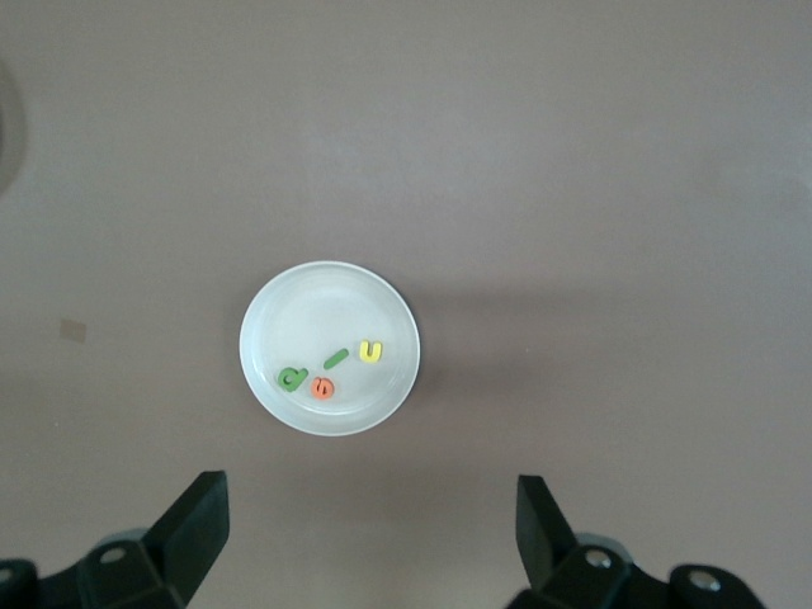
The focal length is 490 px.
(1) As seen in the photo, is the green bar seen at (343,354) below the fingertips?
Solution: No.
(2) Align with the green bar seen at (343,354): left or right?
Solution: Left.
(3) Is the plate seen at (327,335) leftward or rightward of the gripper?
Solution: Left.
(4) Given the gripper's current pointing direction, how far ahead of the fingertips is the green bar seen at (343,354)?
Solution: Roughly 39.4 cm.
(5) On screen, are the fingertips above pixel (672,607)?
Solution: Yes.
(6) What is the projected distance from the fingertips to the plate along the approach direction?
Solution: Roughly 39.6 cm.
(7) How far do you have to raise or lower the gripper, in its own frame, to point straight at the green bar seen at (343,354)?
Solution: Down: 4.1 cm.
